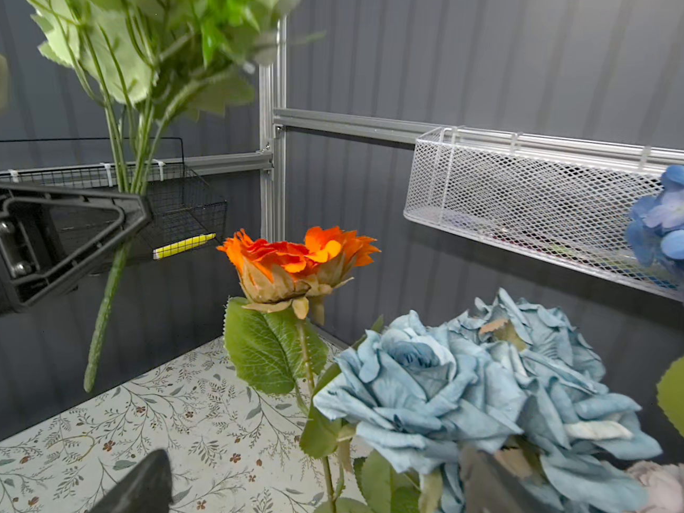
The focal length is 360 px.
### For this image, determine the depth of the stems seen at 141,177. (Unit: centimetres)
about 19.8cm

### What depth does the camera see pixel 291,29 at? (Unit: centimetres)
about 75.0cm

### I'd like the distance from the camera to pixel 443,506. (Unit: centimetres)
about 16.0cm

### What's the camera depth reading for pixel 364,426? (Unit: centimetres)
about 15.4cm

### What distance is pixel 453,457 from the camera at? (Unit: centimetres)
about 15.0cm

### What depth would a depth sensor at the camera report for pixel 445,478? (Unit: centimetres)
about 15.8cm

### Tell me the distance between the camera and pixel 2,379. (Unit: centimetres)
about 56.1cm

